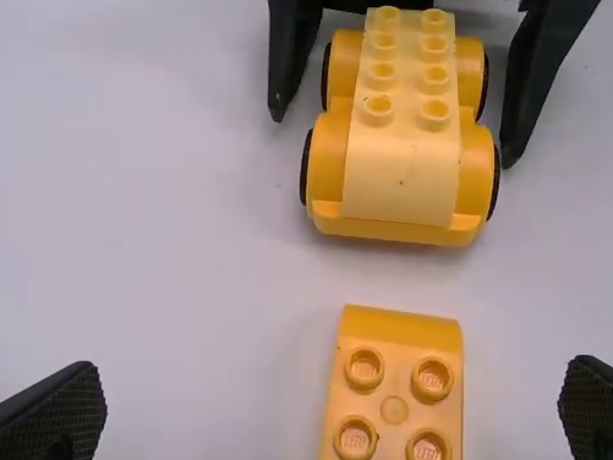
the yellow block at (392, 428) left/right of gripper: right
